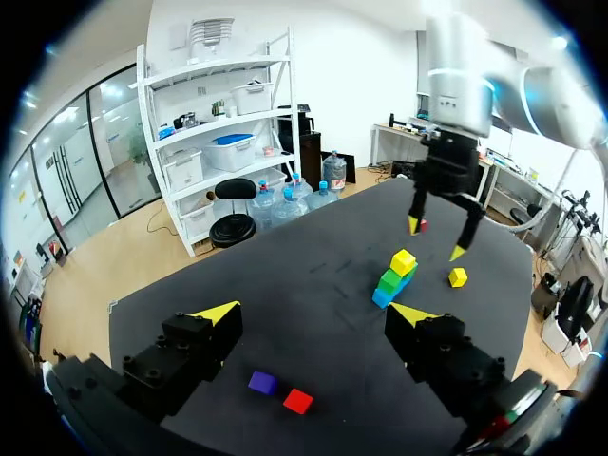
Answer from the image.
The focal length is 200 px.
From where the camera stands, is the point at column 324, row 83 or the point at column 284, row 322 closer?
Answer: the point at column 284, row 322
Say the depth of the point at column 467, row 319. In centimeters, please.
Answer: 28 cm
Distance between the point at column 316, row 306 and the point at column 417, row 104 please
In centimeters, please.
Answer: 359 cm
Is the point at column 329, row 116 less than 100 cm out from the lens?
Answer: no
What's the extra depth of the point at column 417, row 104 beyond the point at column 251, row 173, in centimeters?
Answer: 84 cm
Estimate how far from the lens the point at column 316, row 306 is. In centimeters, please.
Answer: 35 cm
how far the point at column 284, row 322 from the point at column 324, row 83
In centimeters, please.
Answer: 238 cm
